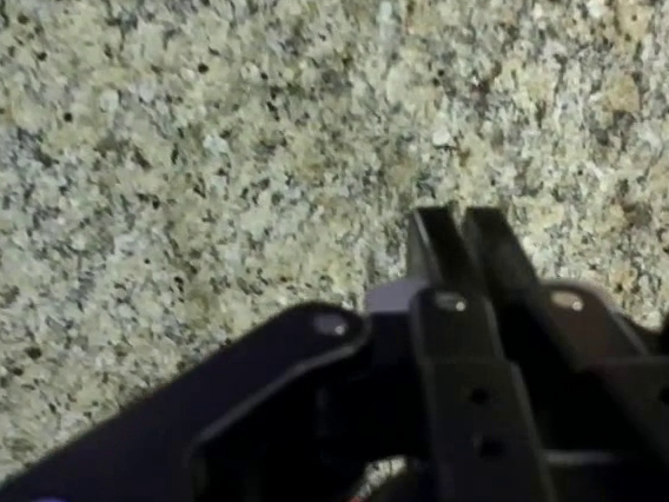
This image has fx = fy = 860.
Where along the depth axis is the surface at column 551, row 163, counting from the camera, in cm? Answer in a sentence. The distance between the lens and the surface at column 551, row 163 is 48.3 cm.
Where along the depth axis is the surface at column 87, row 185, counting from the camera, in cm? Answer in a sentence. The distance between the lens and the surface at column 87, row 185 is 45.8 cm.
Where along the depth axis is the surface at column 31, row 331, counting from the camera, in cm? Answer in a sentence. The distance between the lens and the surface at column 31, row 331 is 48.3 cm.
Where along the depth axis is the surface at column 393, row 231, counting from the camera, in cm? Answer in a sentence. The distance between the lens and the surface at column 393, row 231 is 48.7 cm.
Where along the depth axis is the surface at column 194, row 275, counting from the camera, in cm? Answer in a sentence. The distance between the lens and the surface at column 194, row 275 is 48.2 cm.
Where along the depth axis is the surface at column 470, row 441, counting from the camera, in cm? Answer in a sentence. The distance between the lens and the surface at column 470, row 441 is 9.2 cm.
